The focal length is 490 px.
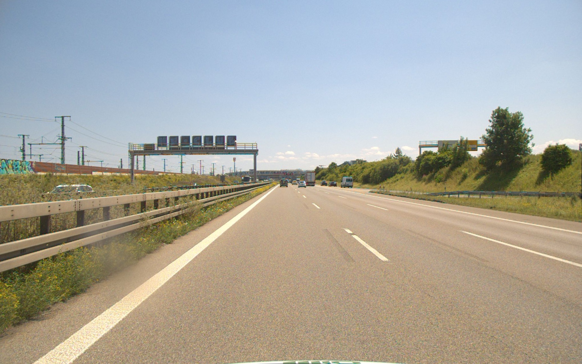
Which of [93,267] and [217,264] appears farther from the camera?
[217,264]

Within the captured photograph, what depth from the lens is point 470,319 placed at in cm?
554

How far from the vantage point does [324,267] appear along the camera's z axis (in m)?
8.84

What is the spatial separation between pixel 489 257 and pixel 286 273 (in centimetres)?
455

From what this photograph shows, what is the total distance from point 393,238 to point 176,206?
6.40 meters

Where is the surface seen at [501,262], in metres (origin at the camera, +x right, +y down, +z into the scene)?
(3.96, 1.53, 9.41)

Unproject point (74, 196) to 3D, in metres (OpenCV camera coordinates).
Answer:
(-4.39, 0.33, 9.73)

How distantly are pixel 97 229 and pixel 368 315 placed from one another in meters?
5.18

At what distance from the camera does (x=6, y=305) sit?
4.88 metres

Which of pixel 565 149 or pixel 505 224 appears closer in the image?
pixel 505 224

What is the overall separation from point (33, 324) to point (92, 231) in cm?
331

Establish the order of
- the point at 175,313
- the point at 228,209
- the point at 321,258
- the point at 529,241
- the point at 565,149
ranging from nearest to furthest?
the point at 175,313, the point at 321,258, the point at 529,241, the point at 228,209, the point at 565,149

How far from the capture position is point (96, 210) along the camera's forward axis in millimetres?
9863

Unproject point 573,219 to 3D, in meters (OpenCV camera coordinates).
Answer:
(12.06, 1.66, 21.24)

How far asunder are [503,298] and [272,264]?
4.07 m

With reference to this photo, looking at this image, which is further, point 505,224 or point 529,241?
point 505,224

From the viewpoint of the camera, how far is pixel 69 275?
6.32m

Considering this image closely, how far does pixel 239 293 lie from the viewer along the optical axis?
6611mm

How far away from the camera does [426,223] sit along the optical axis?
17.8 m

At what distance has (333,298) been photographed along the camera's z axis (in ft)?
20.9

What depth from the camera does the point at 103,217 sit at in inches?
413

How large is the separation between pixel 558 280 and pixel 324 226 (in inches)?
369

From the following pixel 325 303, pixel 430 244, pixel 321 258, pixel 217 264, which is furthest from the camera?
pixel 430 244
